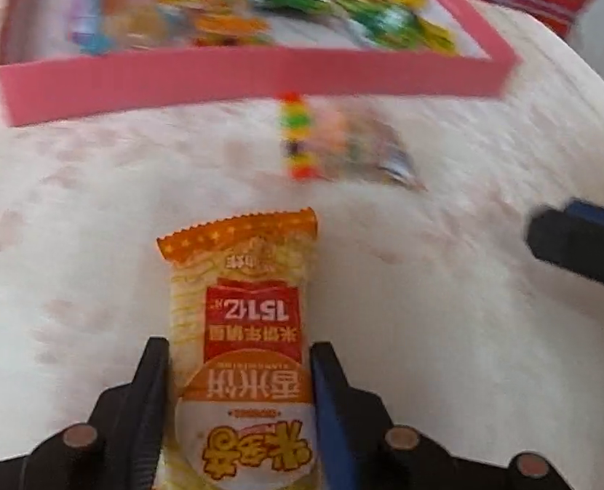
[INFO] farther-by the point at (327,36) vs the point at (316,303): 9.1 cm.
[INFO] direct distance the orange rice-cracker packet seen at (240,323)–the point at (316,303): 4.3 cm.
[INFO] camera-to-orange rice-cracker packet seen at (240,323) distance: 11.2 cm.
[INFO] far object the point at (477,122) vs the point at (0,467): The point at (477,122).
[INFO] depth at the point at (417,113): 22.3 cm.
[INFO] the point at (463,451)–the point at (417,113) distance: 16.5 cm.
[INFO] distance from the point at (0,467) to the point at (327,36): 25.4 cm.
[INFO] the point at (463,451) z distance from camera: 13.4 cm.
